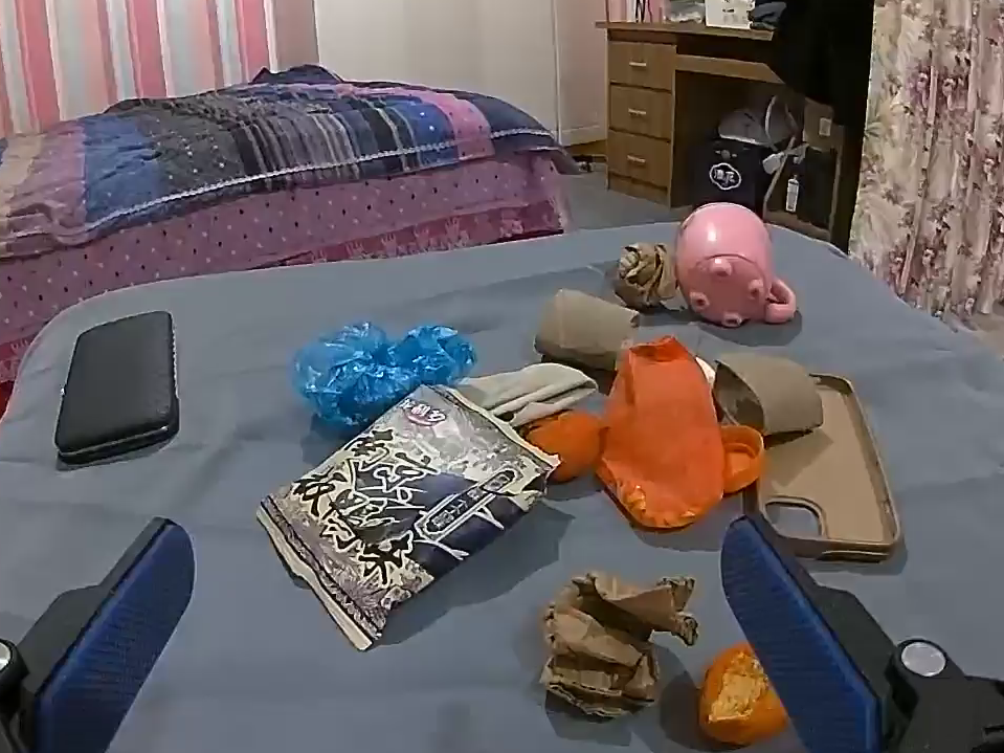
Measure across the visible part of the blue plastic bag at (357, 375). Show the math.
Actual span ~ 9.0 cm
Endpoints: (303, 404), (450, 328)
Span in pixels = sqrt((450 - 303)**2 + (404 - 328)**2) = 165 px
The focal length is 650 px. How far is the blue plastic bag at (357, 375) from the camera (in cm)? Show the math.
Depth = focal length * actual span / span in pixels = 650 * 9.0 / 165 = 35.5 cm
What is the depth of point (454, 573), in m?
0.259
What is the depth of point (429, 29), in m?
2.589
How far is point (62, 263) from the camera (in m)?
0.986
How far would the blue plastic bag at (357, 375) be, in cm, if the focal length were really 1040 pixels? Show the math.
Depth = focal length * actual span / span in pixels = 1040 * 9.0 / 165 = 56.7 cm
